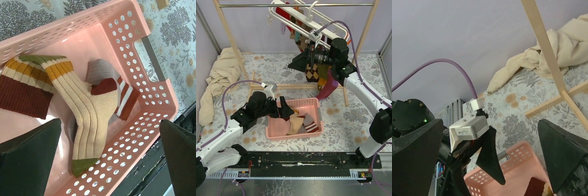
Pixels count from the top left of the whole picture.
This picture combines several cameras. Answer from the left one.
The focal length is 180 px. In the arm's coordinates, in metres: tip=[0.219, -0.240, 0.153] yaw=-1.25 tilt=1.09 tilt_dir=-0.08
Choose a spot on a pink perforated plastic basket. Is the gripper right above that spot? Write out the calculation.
Pink perforated plastic basket: pixel (151, 77)
Spot straight below the gripper: (54, 118)
Error right in the picture ≈ 0.163 m
Error up in the picture ≈ 0.075 m
Picture right, in the arm's axes = (cos(yaw), sin(yaw)) = (cos(-1.25), sin(-1.25)) = (0.315, -0.949)
Picture up, in the arm's axes = (-sin(yaw), cos(yaw)) = (0.949, 0.315)
Move = error right × picture right + error up × picture up = 0.163 × (0.315, -0.949) + 0.075 × (0.949, 0.315) = (0.123, -0.131) m
Goal = tip + move = (0.219, -0.240) + (0.123, -0.131) = (0.342, -0.371) m
Length of the move = √(0.123² + (-0.131)²) = 0.180 m
Lined up (within 0.02 m)? 0.180 ≥ 0.02, so no
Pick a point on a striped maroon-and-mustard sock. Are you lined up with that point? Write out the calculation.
Striped maroon-and-mustard sock: pixel (27, 88)
Spot straight below the gripper: (54, 118)
Error right in the picture ≈ -0.041 m
Error up in the picture ≈ 0.041 m
Picture right, in the arm's axes = (cos(yaw), sin(yaw)) = (cos(-1.25), sin(-1.25)) = (0.315, -0.949)
Picture up, in the arm's axes = (-sin(yaw), cos(yaw)) = (0.949, 0.315)
Move = error right × picture right + error up × picture up = -0.041 × (0.315, -0.949) + 0.041 × (0.949, 0.315) = (0.026, 0.052) m
Goal = tip + move = (0.219, -0.240) + (0.026, 0.052) = (0.245, -0.188) m
Length of the move = √(0.026² + 0.052²) = 0.058 m
Lined up (within 0.02 m)? 0.058 ≥ 0.02, so no
